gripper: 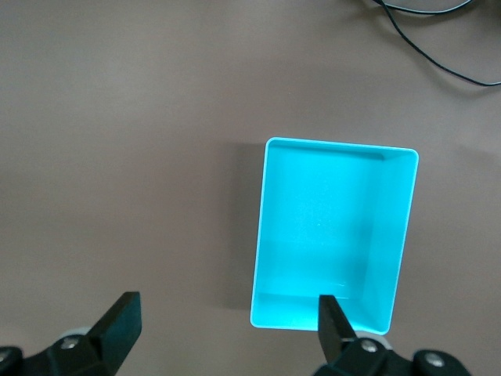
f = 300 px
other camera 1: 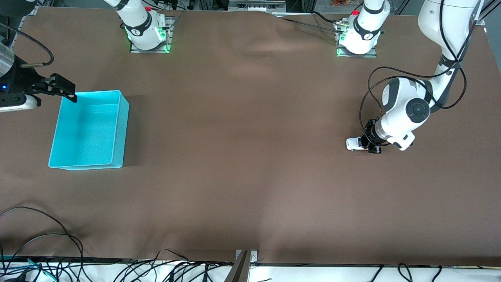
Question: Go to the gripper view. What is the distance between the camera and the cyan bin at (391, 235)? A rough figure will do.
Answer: approximately 54 cm

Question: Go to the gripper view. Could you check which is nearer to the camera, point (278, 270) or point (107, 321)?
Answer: point (107, 321)

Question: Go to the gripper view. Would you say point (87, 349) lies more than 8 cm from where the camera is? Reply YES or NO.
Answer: YES

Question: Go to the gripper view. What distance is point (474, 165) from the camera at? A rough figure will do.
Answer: approximately 58 cm

